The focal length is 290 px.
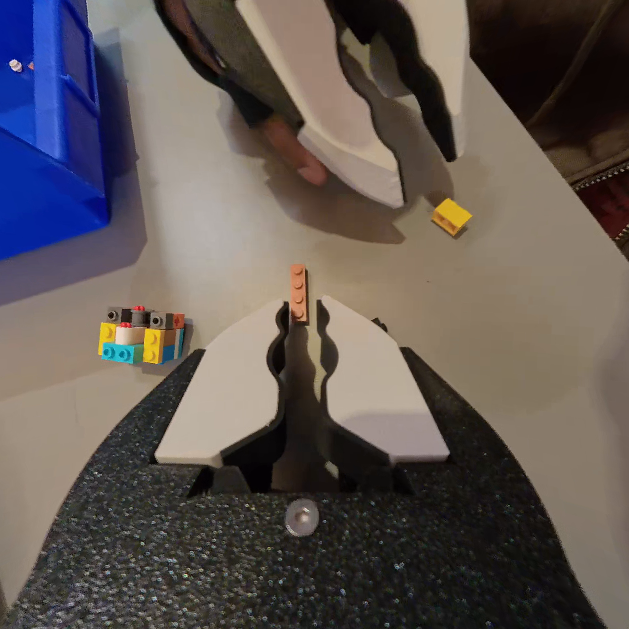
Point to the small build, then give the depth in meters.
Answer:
[143,335], 0.138 meters

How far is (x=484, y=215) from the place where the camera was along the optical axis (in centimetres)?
16.1

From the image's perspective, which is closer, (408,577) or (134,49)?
(408,577)

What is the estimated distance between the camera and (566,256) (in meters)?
0.151

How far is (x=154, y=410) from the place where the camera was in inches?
2.82

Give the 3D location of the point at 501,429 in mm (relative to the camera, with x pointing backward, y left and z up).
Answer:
(-130, -83, -52)

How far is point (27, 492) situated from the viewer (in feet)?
0.451

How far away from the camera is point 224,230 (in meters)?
0.173

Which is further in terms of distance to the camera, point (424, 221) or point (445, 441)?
point (424, 221)

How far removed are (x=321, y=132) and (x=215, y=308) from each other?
0.100 m

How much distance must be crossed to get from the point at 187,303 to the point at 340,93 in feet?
0.406

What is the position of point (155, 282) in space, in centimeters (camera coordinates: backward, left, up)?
(-16.7, 9.4, 1.9)

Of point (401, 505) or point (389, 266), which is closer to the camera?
point (401, 505)

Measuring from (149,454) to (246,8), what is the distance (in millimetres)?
139

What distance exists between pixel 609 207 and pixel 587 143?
42 mm

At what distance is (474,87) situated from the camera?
0.613 ft

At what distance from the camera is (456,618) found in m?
0.039

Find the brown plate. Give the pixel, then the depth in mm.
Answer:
(299, 293), 151 mm

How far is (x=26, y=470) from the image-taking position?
14.0 centimetres

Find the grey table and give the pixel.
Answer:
[480,350]
